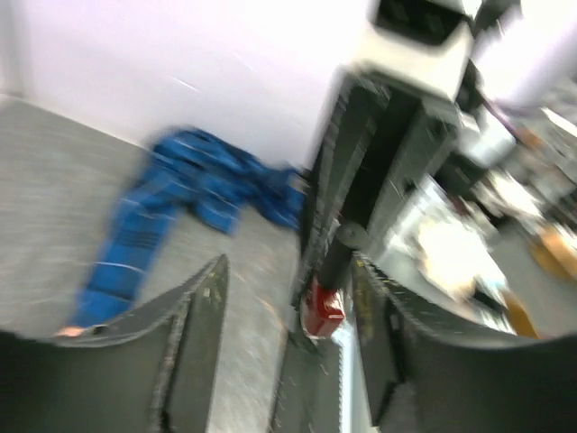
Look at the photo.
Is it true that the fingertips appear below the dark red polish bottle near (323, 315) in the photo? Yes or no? no
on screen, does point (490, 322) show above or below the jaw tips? below
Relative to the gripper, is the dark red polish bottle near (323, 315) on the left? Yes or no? no
